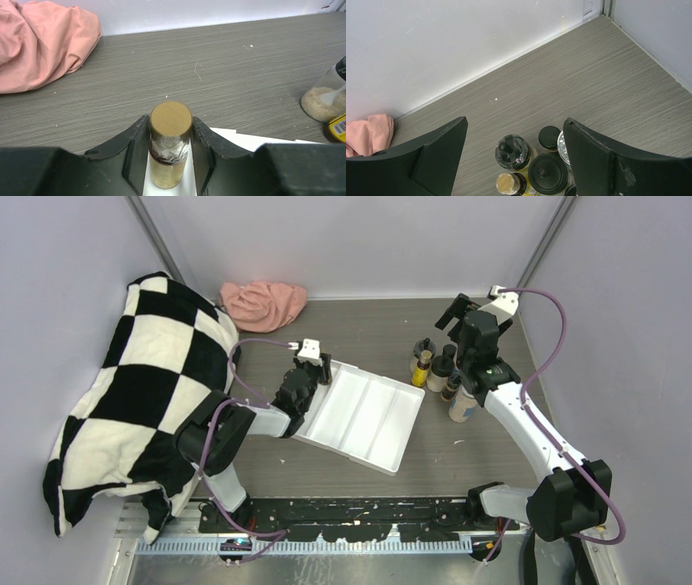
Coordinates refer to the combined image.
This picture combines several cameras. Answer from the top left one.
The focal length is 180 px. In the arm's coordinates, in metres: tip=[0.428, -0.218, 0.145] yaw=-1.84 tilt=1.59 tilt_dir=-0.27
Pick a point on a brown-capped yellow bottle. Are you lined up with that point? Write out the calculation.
Brown-capped yellow bottle: pixel (171, 116)
Where the gripper would land if lowered vertically: (170, 120)
Gap right in the image ≈ 0.000 m
Gap up in the image ≈ -0.010 m (measured parallel to the ground, though from here the point appears above the landing spot)
Image right, in the arm's axes = (cos(yaw), sin(yaw)) = (cos(-1.84), sin(-1.84)) = (-0.266, -0.964)
Image up, in the arm's axes = (-sin(yaw), cos(yaw)) = (0.964, -0.266)
Move = gap right × image right + gap up × image up = 0.000 × (-0.266, -0.964) + (-0.010) × (0.964, -0.266) = (-0.010, 0.003) m
Goal = tip + move = (0.428, -0.218) + (-0.010, 0.003) = (0.418, -0.215) m
Length of the move = √((-0.010)² + 0.003²) = 0.010 m
Lined up (within 0.02 m)? 0.010 < 0.02, so yes
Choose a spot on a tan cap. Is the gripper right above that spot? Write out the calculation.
Tan cap: pixel (170, 139)
Where the gripper would land if lowered vertically: (170, 120)
Gap right in the image ≈ 0.000 m
Gap up in the image ≈ -0.026 m
Image right, in the arm's axes = (cos(yaw), sin(yaw)) = (cos(-1.84), sin(-1.84)) = (-0.266, -0.964)
Image up, in the arm's axes = (-sin(yaw), cos(yaw)) = (0.964, -0.266)
Move = gap right × image right + gap up × image up = 0.000 × (-0.266, -0.964) + (-0.026) × (0.964, -0.266) = (-0.025, 0.007) m
Goal = tip + move = (0.428, -0.218) + (-0.025, 0.007) = (0.403, -0.211) m
Length of the move = √((-0.025)² + 0.007²) = 0.026 m
Lined up (within 0.02 m)? 0.026 ≥ 0.02, so no
